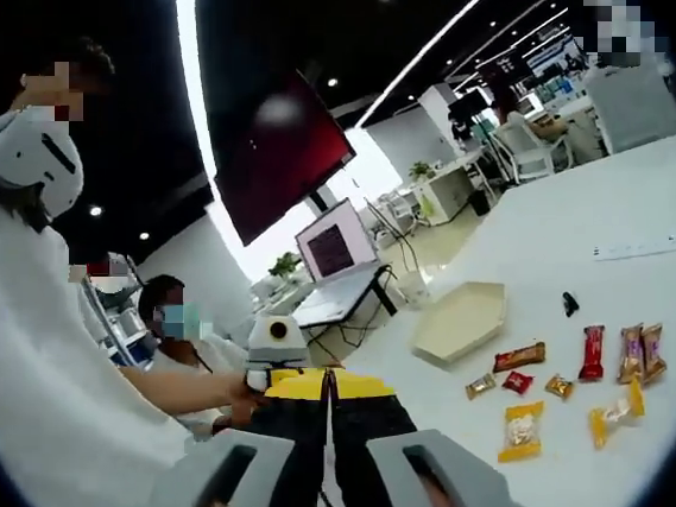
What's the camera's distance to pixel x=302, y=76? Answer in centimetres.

56.9cm

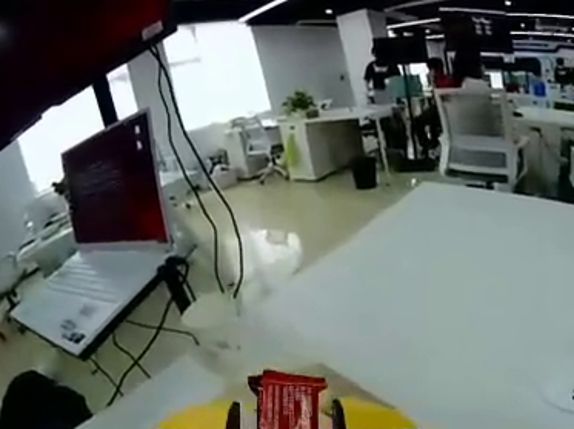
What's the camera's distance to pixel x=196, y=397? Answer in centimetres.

35.6cm

